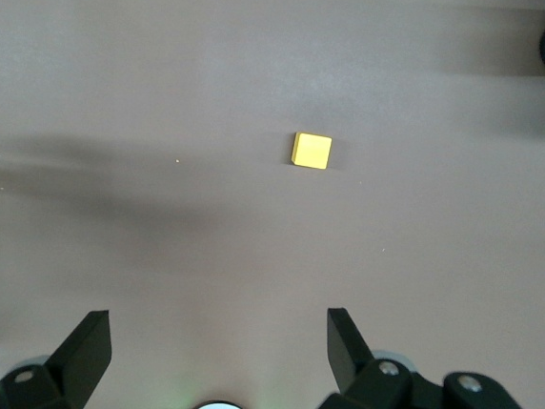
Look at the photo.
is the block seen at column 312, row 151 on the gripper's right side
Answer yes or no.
yes
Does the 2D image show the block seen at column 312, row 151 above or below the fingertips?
above
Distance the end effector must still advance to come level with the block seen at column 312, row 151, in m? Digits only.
0.418
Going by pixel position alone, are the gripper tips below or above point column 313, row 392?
above
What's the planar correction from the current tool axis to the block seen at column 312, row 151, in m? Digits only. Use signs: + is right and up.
(0.123, 0.059)
